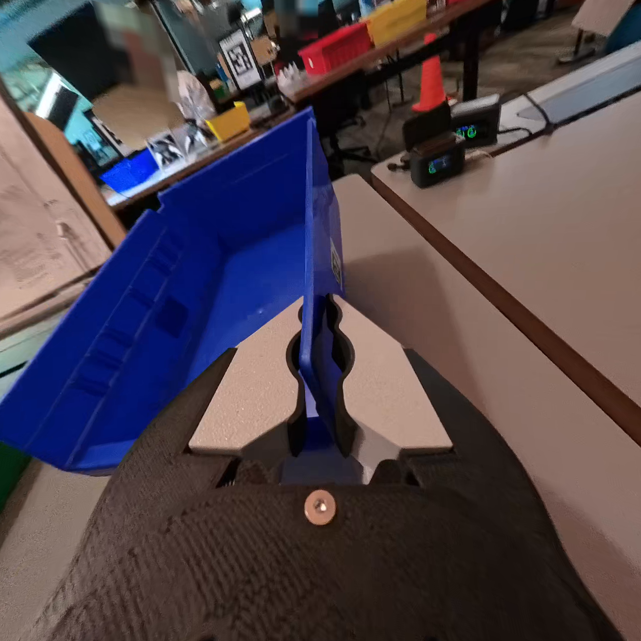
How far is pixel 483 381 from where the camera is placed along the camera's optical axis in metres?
0.22

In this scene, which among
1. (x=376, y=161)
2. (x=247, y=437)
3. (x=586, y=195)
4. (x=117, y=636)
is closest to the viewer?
(x=117, y=636)

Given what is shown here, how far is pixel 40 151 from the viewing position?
35.5 cm

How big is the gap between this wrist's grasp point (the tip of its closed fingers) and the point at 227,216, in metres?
0.24

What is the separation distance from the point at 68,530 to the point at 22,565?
4.8cm

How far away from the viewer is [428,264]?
1.057 feet

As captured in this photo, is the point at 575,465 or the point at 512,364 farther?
the point at 512,364

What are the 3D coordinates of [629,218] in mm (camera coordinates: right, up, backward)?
(312, 103, -272)

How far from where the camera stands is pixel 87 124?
3.40 m

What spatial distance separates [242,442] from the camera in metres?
0.06

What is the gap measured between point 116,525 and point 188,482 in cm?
1.3

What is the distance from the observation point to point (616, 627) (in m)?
0.13

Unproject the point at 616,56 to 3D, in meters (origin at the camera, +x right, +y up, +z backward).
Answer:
(0.555, 0.495, -0.505)

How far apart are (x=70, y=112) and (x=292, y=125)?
5.407ft

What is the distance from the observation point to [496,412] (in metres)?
0.20

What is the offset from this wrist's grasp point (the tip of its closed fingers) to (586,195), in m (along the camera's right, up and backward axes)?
(0.309, 0.131, -0.160)

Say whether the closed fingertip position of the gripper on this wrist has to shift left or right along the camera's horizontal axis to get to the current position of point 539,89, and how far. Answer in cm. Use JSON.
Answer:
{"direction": "right", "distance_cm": 42.7}

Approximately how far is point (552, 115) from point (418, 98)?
349.7 cm

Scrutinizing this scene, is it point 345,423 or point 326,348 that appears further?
point 326,348

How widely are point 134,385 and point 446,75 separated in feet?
15.03

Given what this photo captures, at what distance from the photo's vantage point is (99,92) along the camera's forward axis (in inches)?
46.15

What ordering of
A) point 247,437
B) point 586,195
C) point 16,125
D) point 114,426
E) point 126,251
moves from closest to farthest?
point 247,437 → point 114,426 → point 126,251 → point 586,195 → point 16,125

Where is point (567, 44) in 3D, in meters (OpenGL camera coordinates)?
(2.339, 2.618, -2.552)

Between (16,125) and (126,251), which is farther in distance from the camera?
(16,125)

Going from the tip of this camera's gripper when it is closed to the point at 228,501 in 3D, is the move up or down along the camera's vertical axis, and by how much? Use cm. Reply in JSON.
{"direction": "down", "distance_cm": 4.8}

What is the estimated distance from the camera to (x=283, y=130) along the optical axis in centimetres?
26.4

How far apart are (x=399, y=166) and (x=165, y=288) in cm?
46.0
